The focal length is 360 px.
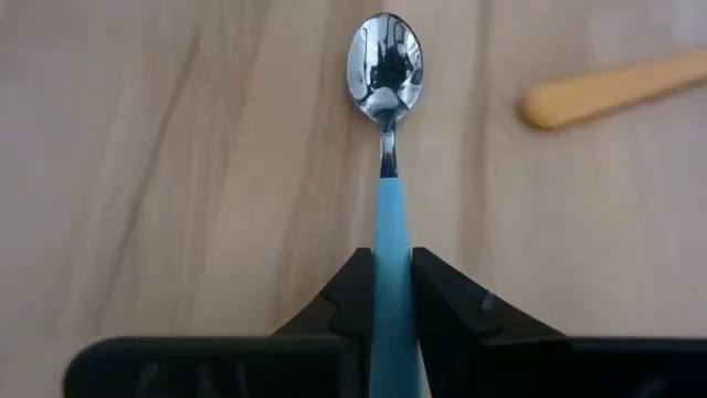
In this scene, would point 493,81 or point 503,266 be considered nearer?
point 503,266

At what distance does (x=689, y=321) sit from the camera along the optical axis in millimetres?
122

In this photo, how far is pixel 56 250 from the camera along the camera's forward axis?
108 millimetres

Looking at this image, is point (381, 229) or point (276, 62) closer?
point (381, 229)

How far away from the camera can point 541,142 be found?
0.448 feet

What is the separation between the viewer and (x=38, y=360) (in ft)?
0.325

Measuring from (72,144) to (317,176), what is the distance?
0.270 feet

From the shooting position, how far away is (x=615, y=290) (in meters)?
0.122

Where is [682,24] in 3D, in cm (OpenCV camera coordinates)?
(14.9, -8.1, 16.3)

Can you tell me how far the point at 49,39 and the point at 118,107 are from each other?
3.9cm

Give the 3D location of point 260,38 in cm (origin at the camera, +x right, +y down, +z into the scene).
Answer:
(-3.8, -6.3, 13.7)

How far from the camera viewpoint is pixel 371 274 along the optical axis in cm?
8.6

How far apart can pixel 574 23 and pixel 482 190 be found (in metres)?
0.095

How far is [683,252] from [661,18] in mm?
110

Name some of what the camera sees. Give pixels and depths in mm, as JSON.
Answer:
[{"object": "blue-handled spoon", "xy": [386, 111], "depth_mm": 120}]

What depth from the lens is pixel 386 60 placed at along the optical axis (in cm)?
12.2

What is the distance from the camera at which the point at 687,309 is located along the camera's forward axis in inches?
4.83
